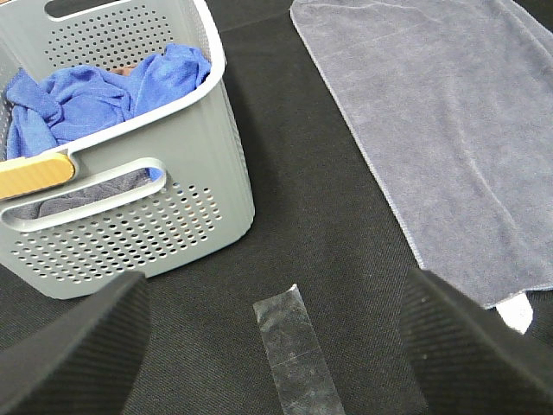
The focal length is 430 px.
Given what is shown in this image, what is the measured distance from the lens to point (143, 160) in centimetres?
31.0

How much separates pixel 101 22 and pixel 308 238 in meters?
0.405

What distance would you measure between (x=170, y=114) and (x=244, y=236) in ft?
0.632

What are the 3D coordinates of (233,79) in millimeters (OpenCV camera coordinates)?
(-61, -162, 635)

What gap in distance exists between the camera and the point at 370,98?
558 mm

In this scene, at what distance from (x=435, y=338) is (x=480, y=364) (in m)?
0.019

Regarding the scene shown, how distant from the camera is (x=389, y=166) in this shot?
0.477m

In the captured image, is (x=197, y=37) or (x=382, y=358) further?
(x=197, y=37)

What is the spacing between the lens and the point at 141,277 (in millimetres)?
113

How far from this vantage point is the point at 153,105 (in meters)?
0.498

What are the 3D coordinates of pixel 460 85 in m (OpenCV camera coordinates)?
(0.236, -0.131, 0.546)

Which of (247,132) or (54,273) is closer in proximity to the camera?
(54,273)

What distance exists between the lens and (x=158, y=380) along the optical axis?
365 mm

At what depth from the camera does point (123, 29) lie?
588 millimetres

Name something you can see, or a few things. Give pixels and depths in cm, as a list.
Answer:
- blue cloth [95,90]: 52.8 cm
- tape strip [294,358]: 35.9 cm
- towel [449,120]: 50.8 cm
- grey perforated basket [172,165]: 32.7 cm

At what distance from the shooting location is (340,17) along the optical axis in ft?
2.291

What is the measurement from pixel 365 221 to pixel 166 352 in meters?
0.226

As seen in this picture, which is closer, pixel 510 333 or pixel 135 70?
pixel 510 333
